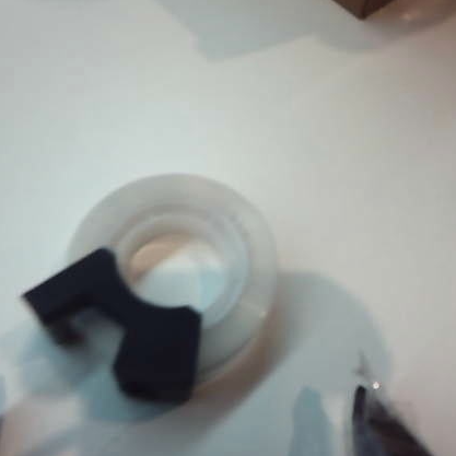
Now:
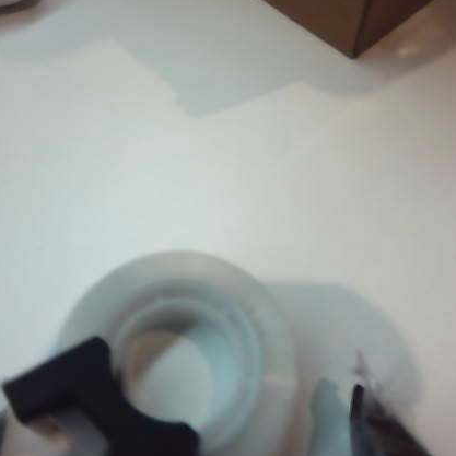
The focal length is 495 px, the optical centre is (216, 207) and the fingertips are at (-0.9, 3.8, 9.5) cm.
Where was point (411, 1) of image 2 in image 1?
out of view
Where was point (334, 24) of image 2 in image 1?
out of view
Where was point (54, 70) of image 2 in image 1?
[83, 12]
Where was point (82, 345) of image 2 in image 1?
[91, 254]
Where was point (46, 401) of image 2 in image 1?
[63, 304]
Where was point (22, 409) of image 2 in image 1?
[42, 312]
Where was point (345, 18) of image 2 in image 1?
out of view
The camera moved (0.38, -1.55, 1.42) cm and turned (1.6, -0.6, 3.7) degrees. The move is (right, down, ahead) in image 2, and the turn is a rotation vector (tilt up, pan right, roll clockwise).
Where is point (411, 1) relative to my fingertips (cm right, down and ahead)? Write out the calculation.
Same point in image 1: out of view, so can't triangulate
Estimated depth ≈ 16.1 cm
Right of the camera = (x - centre x) × depth / focal length = (411 - 216) × 16.1 / 495 = 6.3 cm
Down from the camera = (y - centre y) × depth / focal length = (1 - 207) × 16.1 / 495 = -6.7 cm
From the fingertips = (right, down, depth) - fingertips = (6.3, -6.7, 16.1) - (-0.9, 3.8, 9.5) = (7.2, -10.5, 6.6) cm
Is that point where the fingertips would close? no
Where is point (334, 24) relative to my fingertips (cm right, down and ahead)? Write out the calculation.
Same point in image 1: out of view, so can't triangulate
Estimated depth ≈ 15.3 cm
Right of the camera = (x - centre x) × depth / focal length = (334 - 216) × 15.3 / 495 = 3.6 cm
Down from the camera = (y - centre y) × depth / focal length = (24 - 207) × 15.3 / 495 = -5.7 cm
From the fingertips = (right, down, depth) - fingertips = (3.6, -5.7, 15.3) - (-0.9, 3.8, 9.5) = (4.5, -9.5, 5.8) cm
Is that point where the fingertips would close? no
